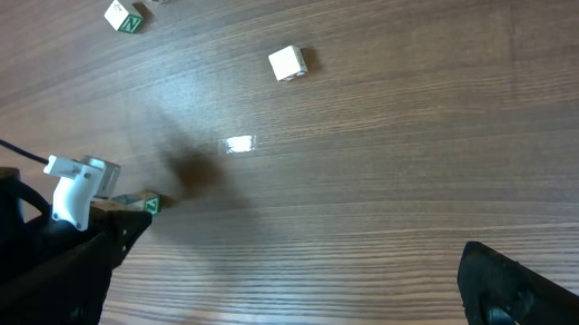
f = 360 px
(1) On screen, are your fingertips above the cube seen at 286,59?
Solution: No.
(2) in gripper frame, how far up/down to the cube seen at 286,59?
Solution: Down by 2.9cm.
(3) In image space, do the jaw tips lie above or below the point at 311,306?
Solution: Above.
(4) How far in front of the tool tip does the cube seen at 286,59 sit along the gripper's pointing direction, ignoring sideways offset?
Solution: 32.6cm.
